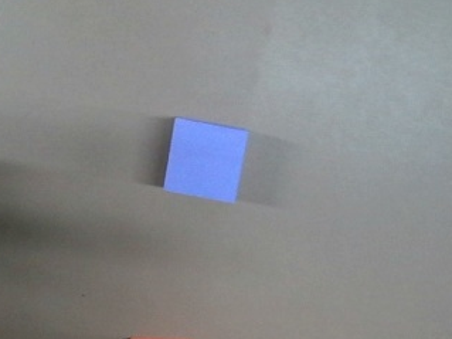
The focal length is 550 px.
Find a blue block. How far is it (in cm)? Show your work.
Pixel: (206, 158)
Endpoints: (198, 197), (212, 124)
Apparent size = sqrt((212 - 198)^2 + (197 - 124)^2) = 74 px
Physical size ≈ 5.9 cm
Distance = focal length * physical size / apparent size = 550 * 5.9 / 74 = 43.9 cm
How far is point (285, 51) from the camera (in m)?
0.481
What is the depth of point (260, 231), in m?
0.519
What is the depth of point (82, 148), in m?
0.505
